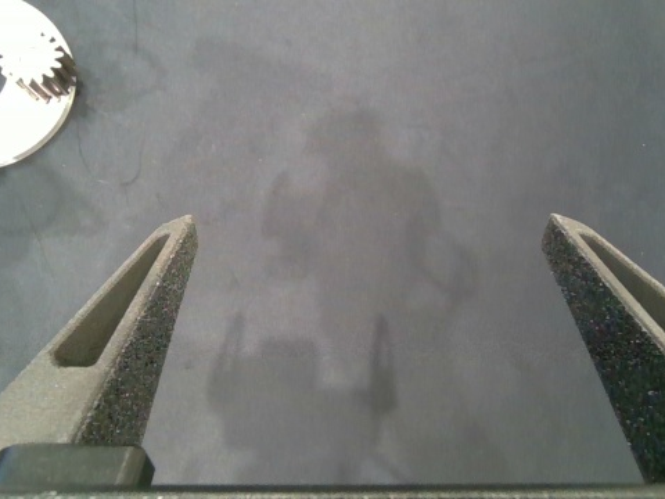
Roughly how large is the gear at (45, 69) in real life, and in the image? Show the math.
Physical size ≈ 3.8 cm
Opposite edges: (18, 85), (69, 56)
Size in pixels = sqrt((69 - 18)^2 + (85 - 56)^2) = 59 px
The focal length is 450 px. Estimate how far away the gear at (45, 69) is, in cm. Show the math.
Depth = focal length * physical size / size in pixels = 450 * 3.8 / 59 = 29.0 cm
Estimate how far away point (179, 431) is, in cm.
30.7
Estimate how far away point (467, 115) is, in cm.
37.2
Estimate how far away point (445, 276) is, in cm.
34.7
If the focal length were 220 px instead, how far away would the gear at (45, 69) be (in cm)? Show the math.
Depth = focal length * physical size / size in pixels = 220 * 3.8 / 59 = 14.2 cm
